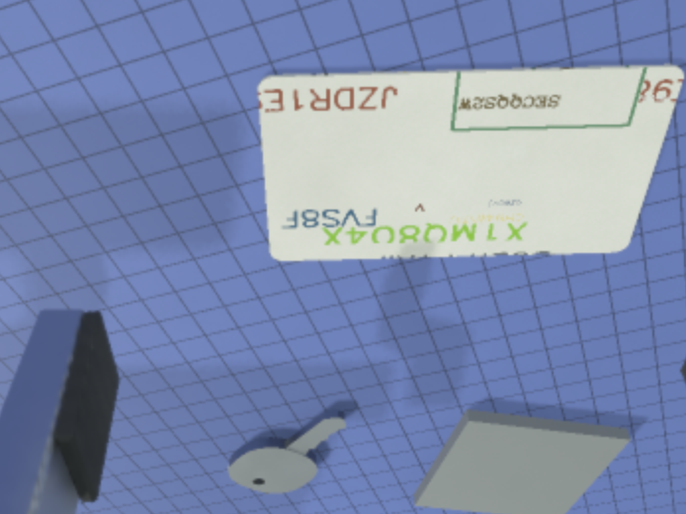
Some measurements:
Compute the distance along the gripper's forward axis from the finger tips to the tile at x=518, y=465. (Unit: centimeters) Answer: 7.7 centimeters
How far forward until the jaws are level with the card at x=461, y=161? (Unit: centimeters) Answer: 8.0 centimeters
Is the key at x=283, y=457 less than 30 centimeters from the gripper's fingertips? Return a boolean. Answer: true
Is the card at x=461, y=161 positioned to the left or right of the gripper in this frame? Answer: right
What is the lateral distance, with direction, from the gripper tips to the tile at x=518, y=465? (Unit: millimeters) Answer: right 56 millimeters
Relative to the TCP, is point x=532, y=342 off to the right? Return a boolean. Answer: true
